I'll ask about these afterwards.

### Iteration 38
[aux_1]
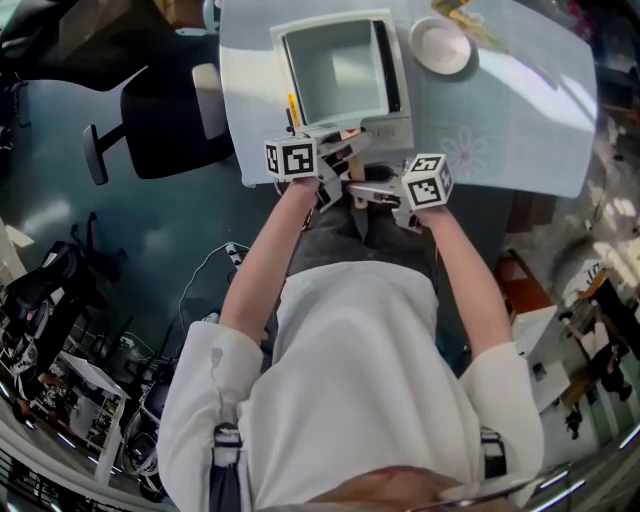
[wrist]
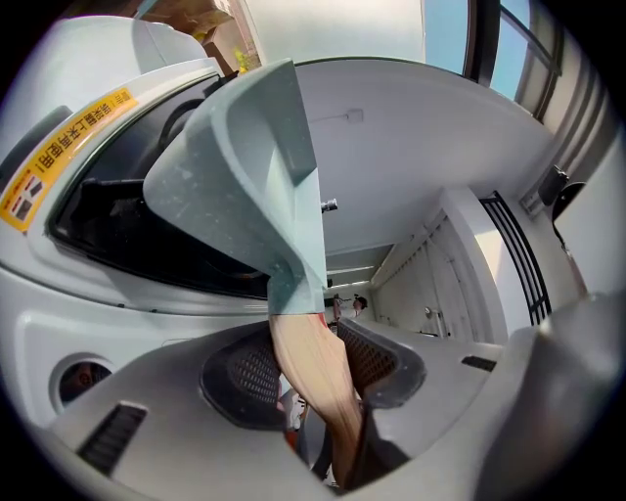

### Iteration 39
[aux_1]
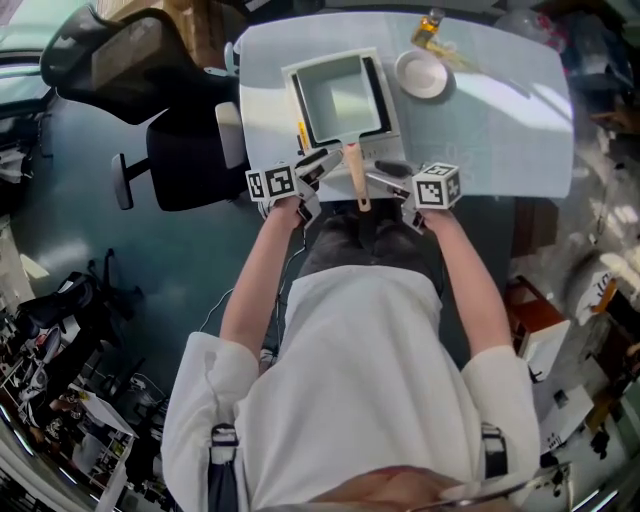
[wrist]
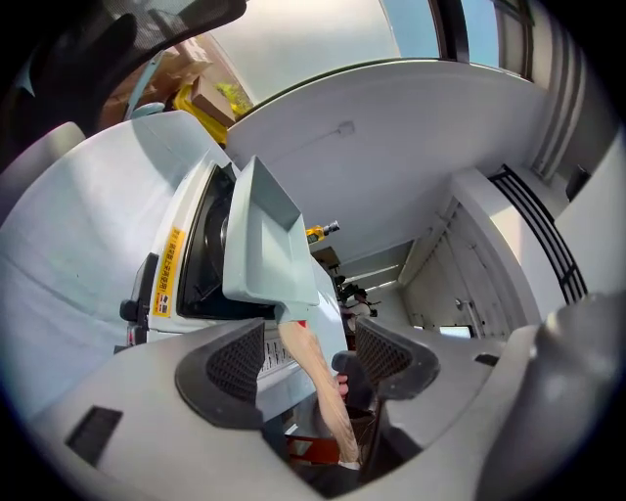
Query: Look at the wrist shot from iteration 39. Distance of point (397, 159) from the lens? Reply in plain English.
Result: The depth is 1.07 m.
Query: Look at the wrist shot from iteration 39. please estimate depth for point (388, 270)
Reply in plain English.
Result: Somewhere near 4.12 m.
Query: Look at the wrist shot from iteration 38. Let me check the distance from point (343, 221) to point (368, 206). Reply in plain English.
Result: It's about 0.35 m.
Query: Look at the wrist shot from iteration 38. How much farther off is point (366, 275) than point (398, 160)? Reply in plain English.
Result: Estimated 3.80 m.
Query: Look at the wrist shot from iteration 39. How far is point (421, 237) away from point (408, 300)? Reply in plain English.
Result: That's roughly 3.60 m.
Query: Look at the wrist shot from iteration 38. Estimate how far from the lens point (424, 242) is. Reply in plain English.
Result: That's 2.37 m.
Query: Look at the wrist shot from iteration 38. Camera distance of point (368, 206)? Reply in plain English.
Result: It's 1.59 m away.
